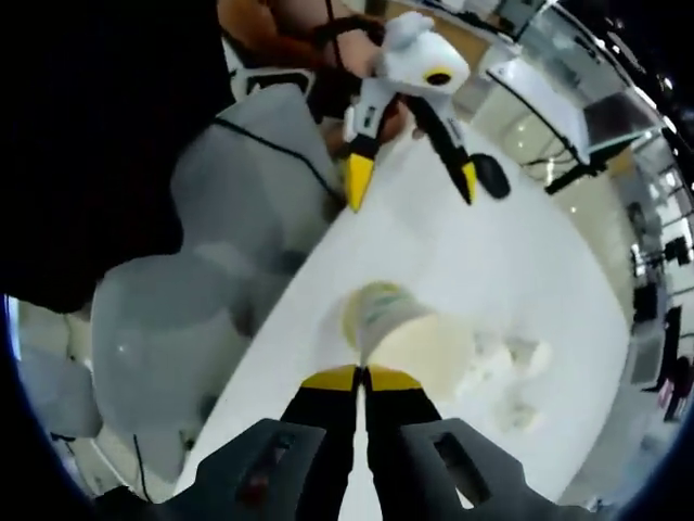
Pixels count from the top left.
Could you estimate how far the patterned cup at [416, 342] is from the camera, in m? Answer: The photo places the patterned cup at [416, 342] at a depth of 0.109 m.
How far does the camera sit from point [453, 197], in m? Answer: Along the camera's viewing axis, point [453, 197] is 0.333 m out.
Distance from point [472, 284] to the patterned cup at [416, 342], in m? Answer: Straight-line distance, the patterned cup at [416, 342] to point [472, 284]: 0.239 m.
